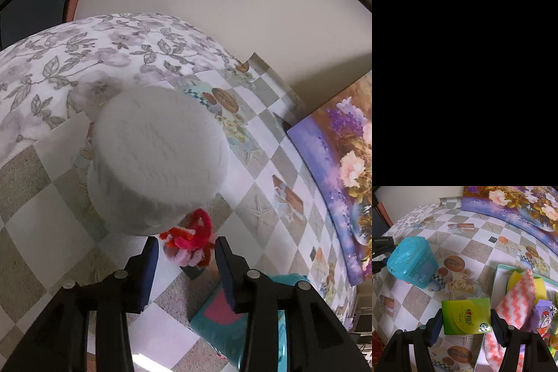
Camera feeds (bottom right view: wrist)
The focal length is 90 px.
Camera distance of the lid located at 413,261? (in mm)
The camera is 114 mm from the lid located at 413,261.
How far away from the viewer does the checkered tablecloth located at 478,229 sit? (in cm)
That's 24.6 cm.
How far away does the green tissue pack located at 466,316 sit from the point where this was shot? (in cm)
I'd estimate 9.8 cm.
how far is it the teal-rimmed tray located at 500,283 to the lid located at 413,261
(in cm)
That's roughly 16.5 cm.
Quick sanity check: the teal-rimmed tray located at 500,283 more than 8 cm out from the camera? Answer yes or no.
Yes
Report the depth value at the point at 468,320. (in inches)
Close to 3.8 in.
